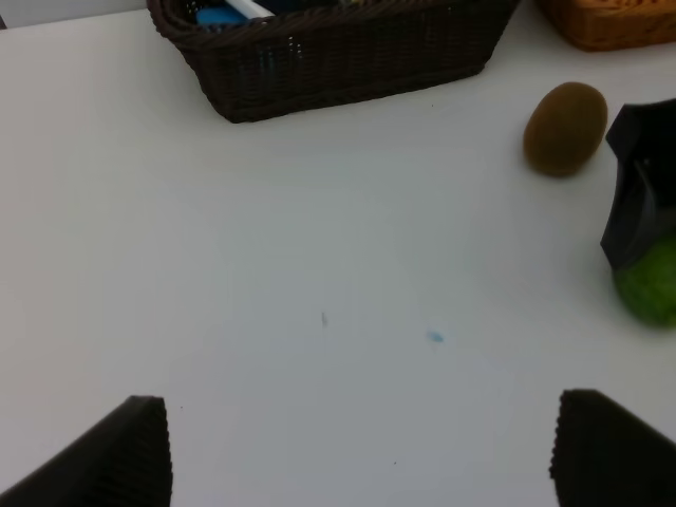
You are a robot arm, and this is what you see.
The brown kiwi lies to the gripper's right.
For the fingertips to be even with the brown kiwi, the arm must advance 36.1 centimetres.
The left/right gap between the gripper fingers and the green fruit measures 17.9 centimetres right.
